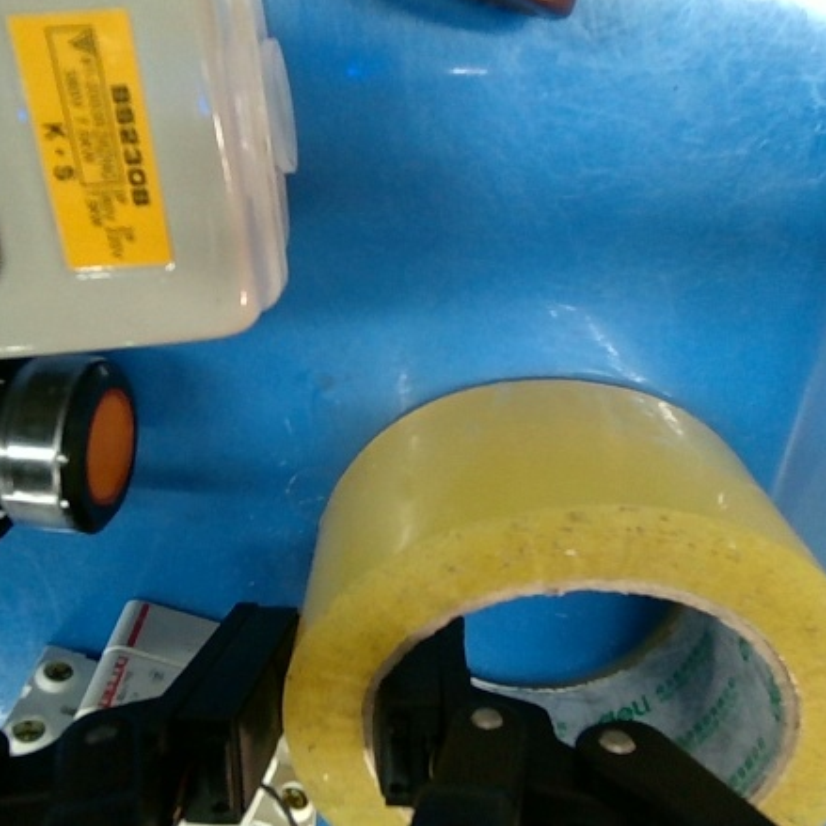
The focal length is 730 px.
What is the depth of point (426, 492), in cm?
13.0
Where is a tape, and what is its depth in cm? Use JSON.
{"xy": [539, 488], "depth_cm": 12.0}
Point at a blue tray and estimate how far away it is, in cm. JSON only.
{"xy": [695, 192], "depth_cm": 14.0}
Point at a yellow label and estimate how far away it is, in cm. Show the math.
Position in the image: (79, 70)
Opposite edges: (67, 14), (119, 266)
Apparent size = √((119 − 67)² + (266 − 14)²) = 257 px
Actual size ≈ 3.0 cm
Depth = focal length × actual size / apparent size = 730 × 3.0 / 257 = 8.5 cm
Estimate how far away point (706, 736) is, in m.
0.155
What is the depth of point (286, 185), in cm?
13.9
